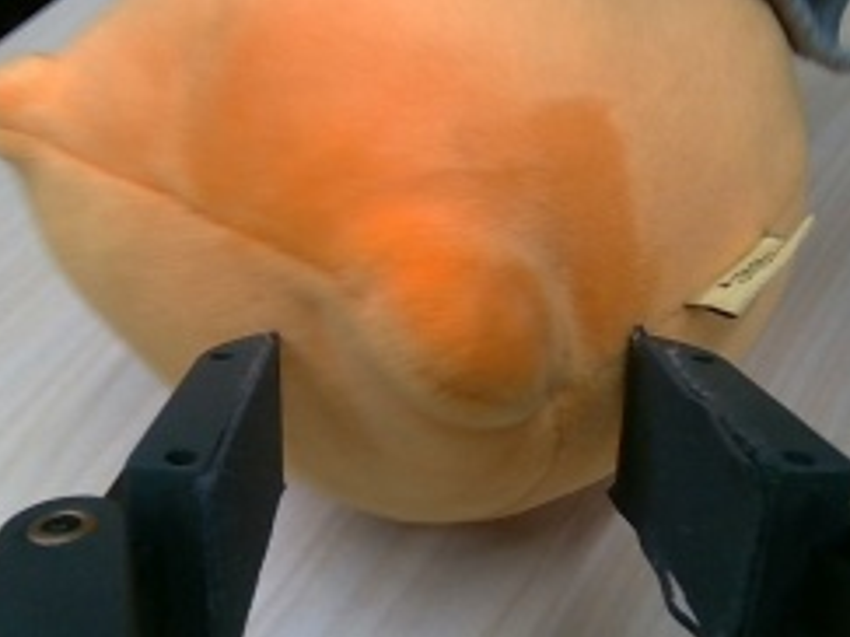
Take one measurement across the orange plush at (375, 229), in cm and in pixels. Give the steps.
True span ≈ 11.8 cm
Edge pixels: (43, 229), (795, 229)
Span in pixels = 795 − 43 = 752 px
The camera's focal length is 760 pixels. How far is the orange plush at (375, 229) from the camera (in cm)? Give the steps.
Depth = focal length × true span ÷ span in pixels = 760 × 11.8 ÷ 752 = 11.9 cm
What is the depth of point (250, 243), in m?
0.119
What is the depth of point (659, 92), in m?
0.119
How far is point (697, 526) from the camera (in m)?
0.082
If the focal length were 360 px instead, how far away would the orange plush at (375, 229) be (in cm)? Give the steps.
Depth = focal length × true span ÷ span in pixels = 360 × 11.8 ÷ 752 = 5.6 cm
